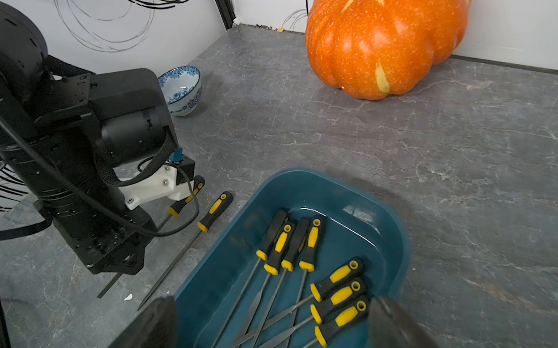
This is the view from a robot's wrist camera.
Judging by eye, the storage box at x=387, y=237 is 0.279 meters from the camera.
Point x=316, y=149 sits 0.414 meters from the camera.
The distance between the lens and point x=313, y=55 is 0.414 meters.
